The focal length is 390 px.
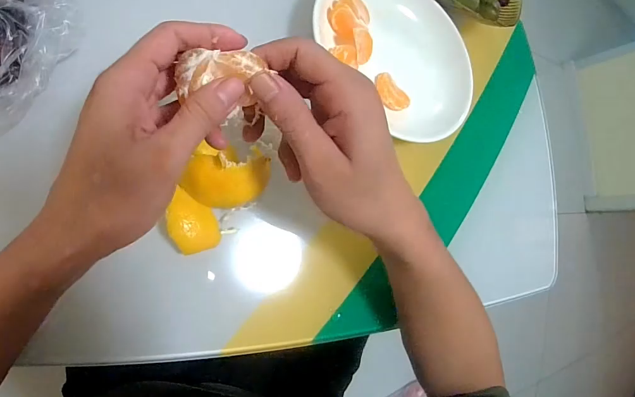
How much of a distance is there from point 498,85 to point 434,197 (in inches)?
7.38

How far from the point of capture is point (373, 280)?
0.344 metres

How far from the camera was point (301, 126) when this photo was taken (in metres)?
0.212

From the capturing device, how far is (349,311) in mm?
332

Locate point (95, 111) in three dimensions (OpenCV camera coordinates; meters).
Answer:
(-0.102, -0.044, 0.161)

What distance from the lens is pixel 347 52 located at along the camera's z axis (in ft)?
1.029

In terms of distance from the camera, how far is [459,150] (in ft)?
1.309

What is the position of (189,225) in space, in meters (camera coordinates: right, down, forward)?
(-0.089, 0.019, 0.265)

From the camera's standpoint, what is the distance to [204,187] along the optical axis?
259mm

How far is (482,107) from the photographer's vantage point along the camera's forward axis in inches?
16.59

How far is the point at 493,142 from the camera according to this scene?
42.1cm

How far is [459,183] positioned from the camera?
39.6cm

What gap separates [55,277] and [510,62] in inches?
21.14

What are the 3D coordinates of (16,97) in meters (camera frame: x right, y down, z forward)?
(-0.199, -0.076, 0.204)
